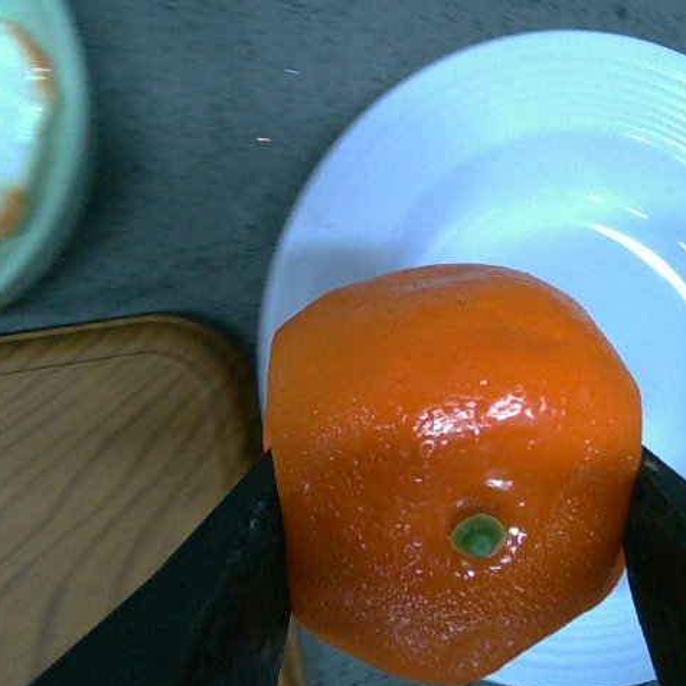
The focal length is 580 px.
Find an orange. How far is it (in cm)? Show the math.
Location: (454, 417)
Endpoints: (277, 474), (636, 474)
Apparent span = 636 - 277 = 359 px
Actual span ≈ 5.5 cm
Depth = focal length × actual span / apparent span = 580 × 5.5 / 359 = 8.9 cm
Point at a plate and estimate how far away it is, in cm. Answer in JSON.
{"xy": [598, 165], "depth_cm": 20.7}
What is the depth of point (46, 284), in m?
0.192
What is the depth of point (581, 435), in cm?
8.5
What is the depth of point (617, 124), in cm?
20.1
